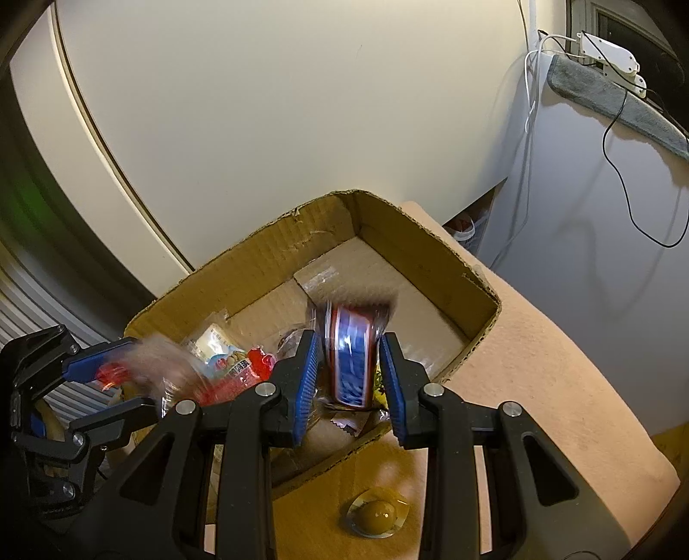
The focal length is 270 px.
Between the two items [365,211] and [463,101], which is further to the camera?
[463,101]

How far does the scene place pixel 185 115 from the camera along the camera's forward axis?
0.423 ft

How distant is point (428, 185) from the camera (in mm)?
351

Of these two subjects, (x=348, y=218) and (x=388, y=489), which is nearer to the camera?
(x=388, y=489)

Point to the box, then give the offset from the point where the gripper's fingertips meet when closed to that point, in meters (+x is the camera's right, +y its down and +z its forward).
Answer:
(414, 241), offset (0.052, -0.060, 0.070)

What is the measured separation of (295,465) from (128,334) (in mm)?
175

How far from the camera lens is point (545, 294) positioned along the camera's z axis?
22.81 inches

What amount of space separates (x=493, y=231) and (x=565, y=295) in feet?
0.905

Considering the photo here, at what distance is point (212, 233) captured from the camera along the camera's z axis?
0.658 ft

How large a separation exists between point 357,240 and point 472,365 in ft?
0.523

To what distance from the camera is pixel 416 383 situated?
82mm

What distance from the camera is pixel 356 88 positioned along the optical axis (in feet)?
0.632

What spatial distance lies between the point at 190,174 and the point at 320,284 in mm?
144

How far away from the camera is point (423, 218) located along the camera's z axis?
294 mm

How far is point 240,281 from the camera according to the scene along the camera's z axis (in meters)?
0.220

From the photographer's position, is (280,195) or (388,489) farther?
(280,195)

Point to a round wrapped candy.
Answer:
(379, 513)

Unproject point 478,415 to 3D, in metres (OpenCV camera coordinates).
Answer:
(0.042, 0.045, 0.066)

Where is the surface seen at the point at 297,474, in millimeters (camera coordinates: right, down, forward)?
(-34, 143, 146)
